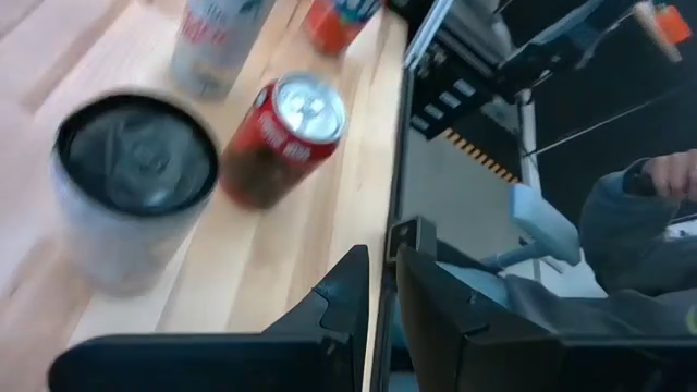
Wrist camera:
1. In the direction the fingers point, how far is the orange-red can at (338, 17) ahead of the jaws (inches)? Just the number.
14.1
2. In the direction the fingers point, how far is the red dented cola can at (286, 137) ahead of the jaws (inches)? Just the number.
5.1
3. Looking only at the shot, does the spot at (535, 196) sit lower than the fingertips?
no
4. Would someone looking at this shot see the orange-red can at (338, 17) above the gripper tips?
yes
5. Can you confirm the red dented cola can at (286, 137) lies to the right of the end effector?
no
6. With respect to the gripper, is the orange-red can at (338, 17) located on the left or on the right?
left
